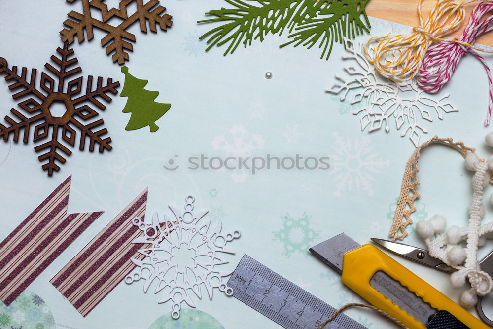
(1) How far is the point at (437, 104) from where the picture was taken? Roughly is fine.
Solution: Approximately 26 centimeters
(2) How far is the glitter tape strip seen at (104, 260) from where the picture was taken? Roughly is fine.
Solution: Approximately 26 centimeters
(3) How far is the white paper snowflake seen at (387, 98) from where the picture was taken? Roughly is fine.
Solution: Approximately 26 centimeters
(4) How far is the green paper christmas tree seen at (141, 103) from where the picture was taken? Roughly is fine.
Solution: Approximately 26 centimeters
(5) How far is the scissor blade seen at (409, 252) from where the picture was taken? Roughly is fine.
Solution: Approximately 25 centimeters
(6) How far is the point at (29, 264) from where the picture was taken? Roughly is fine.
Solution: Approximately 26 centimeters
